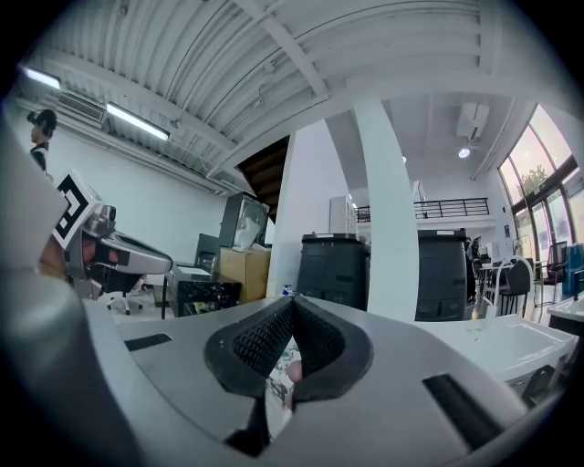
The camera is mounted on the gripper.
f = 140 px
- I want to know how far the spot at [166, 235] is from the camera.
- 2.55 metres.
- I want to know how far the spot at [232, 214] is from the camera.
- 2.00 metres.
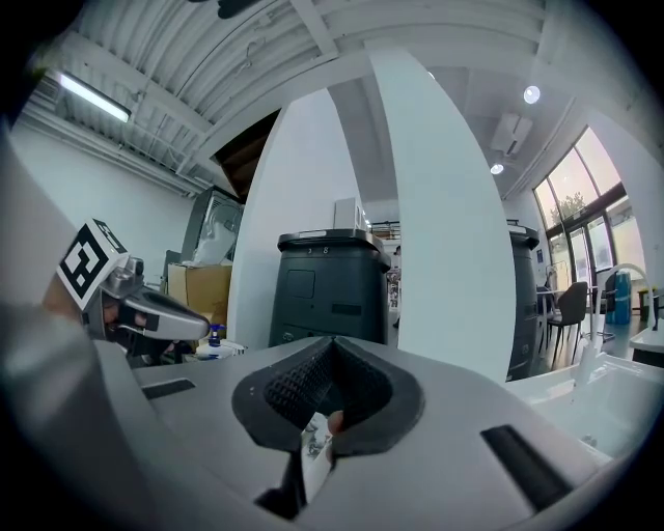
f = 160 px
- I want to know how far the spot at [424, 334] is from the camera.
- 0.23 metres.
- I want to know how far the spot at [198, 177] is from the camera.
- 2.05 metres.
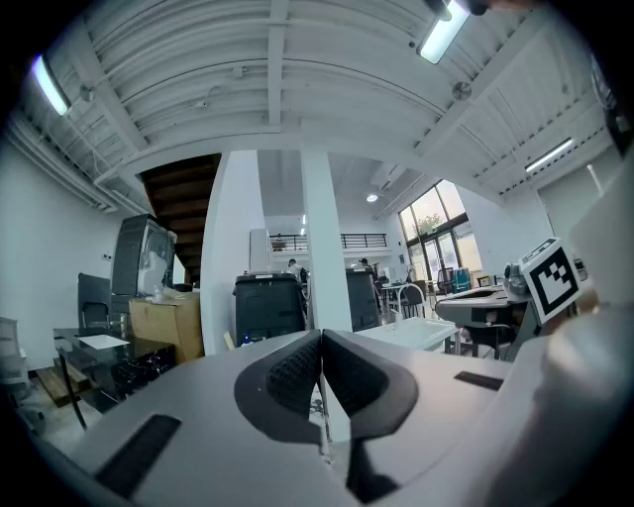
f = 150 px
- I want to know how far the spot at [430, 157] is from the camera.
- 1.63 metres.
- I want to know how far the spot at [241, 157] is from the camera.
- 1.70 metres.
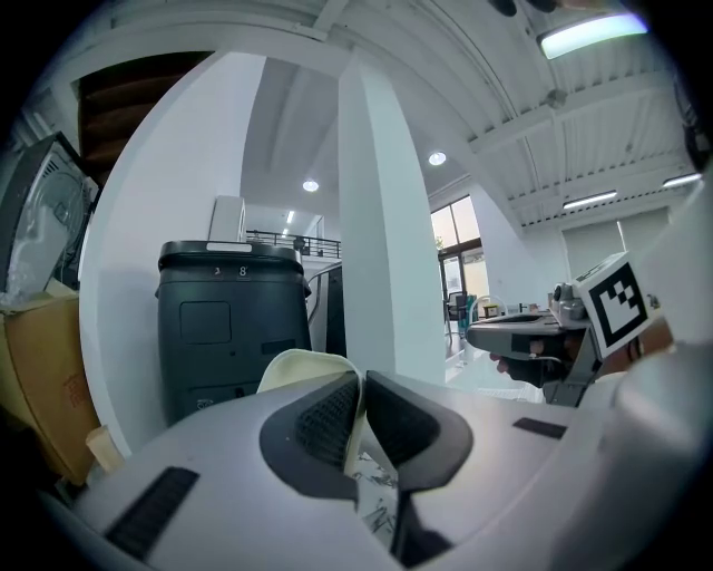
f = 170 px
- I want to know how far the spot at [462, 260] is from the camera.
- 5.08 metres.
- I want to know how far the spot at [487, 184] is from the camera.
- 1.82 metres.
